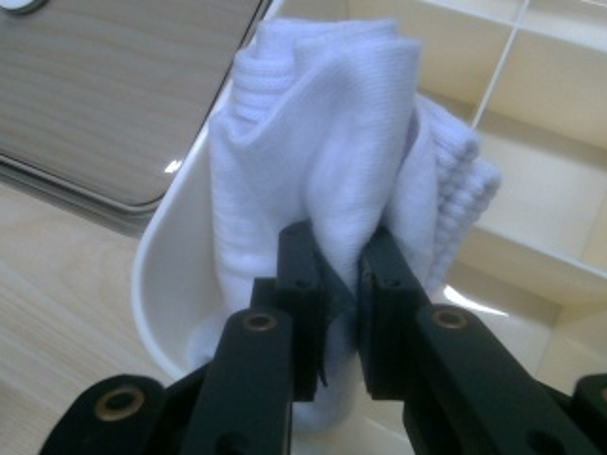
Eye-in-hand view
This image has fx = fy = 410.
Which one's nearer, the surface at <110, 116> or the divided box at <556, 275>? The divided box at <556, 275>.
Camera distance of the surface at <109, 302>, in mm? 183 millimetres.
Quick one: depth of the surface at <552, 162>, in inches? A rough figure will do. 6 inches.
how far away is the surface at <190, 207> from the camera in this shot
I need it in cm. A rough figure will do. 9 centimetres.
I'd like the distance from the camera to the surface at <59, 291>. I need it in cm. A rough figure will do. 19 centimetres.
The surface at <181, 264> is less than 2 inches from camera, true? No.
